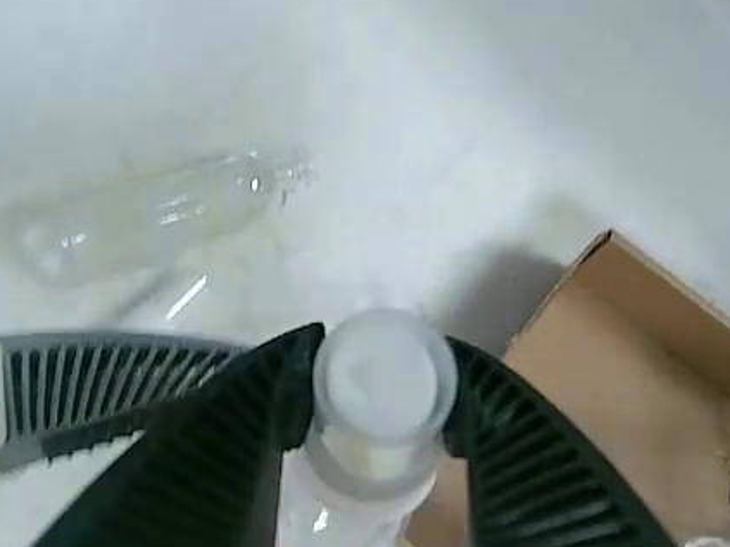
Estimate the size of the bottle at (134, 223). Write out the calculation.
Real span ≈ 12.0 cm
Endpoints: (11, 253), (288, 186)
Span in pixels = √((288 - 11)² + (253 - 186)²) = 285 px
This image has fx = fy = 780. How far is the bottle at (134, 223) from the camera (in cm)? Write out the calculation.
Depth = focal length · real span / span in pixels = 780 · 12.0 / 285 = 32.8 cm
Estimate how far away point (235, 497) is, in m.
0.094
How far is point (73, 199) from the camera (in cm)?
34.3
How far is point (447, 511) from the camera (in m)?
0.315
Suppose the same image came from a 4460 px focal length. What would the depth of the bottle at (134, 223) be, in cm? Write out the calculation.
Depth = focal length · real span / span in pixels = 4460 · 12.0 / 285 = 187.8 cm
